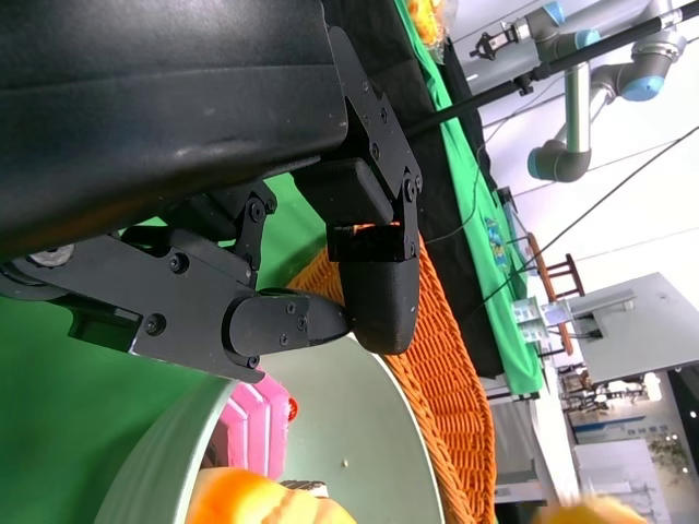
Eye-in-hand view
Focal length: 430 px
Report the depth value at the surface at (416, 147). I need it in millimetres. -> 900 millimetres
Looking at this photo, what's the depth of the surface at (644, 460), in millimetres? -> 5263 millimetres
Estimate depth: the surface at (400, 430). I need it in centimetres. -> 27.6 centimetres
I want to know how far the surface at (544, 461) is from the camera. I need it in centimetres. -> 110.6 centimetres
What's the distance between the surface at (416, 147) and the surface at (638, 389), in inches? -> 219.7 inches
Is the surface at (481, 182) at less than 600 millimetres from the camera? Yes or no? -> No
